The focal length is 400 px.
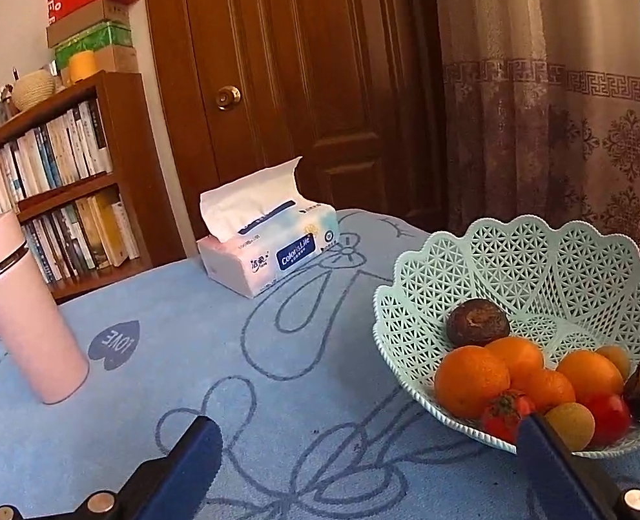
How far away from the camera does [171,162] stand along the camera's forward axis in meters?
1.13

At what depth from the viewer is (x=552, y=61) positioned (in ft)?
2.13

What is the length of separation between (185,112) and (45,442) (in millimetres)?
1030

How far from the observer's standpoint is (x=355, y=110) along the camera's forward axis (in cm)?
109.6

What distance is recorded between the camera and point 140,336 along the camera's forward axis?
1.154 feet

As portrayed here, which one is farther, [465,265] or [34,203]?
[34,203]

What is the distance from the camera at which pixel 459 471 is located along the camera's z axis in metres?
0.18

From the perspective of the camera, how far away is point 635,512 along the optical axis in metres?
0.05

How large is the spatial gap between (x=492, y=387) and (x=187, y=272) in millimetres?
373

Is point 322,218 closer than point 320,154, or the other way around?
point 322,218

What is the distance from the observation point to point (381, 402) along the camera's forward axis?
23.1cm

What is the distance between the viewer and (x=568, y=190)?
0.74 m

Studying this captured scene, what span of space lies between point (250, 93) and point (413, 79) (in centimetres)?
46.8

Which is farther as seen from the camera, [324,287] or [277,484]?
[324,287]

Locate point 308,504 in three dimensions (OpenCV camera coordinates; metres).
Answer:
(-0.009, 0.124, 0.176)

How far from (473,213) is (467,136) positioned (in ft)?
0.61

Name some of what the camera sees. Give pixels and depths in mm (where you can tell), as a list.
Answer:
- wooden door (295,44): 1012 mm
- tissue box (269,250): 378 mm
- pale green lattice fruit basket (553,263): 277 mm
- bookshelf (37,186): 957 mm
- pink flask (20,309)

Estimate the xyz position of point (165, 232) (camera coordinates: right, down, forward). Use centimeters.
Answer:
(-45.9, -8.8, 111.6)
